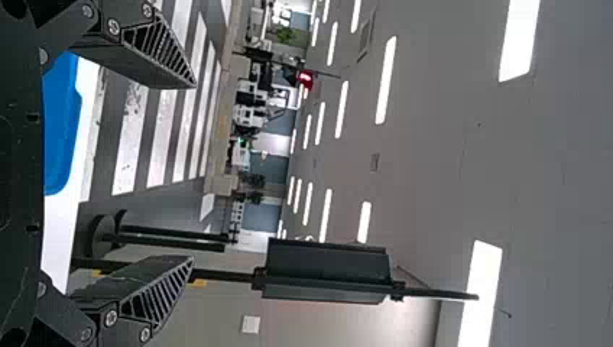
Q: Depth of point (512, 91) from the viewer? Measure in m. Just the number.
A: 2.2
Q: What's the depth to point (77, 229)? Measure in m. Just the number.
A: 1.8
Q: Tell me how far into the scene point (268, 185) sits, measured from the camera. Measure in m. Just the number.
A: 9.4
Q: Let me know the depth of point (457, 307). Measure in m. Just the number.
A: 2.4
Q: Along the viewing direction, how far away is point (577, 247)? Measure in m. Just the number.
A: 1.6
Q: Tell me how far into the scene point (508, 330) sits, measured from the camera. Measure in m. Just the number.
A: 1.9
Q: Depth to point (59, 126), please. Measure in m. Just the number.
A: 0.3
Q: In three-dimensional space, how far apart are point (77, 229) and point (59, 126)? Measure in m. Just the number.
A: 1.9
